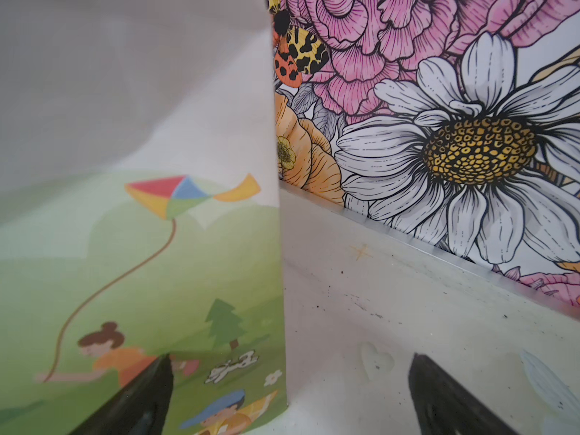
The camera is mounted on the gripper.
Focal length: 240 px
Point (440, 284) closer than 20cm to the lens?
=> no
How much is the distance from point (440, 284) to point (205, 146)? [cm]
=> approximately 33.3cm
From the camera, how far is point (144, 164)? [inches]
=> approximately 2.6in
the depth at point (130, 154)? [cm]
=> approximately 6.4cm
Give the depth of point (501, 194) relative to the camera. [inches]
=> approximately 11.4in
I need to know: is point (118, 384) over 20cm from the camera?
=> no
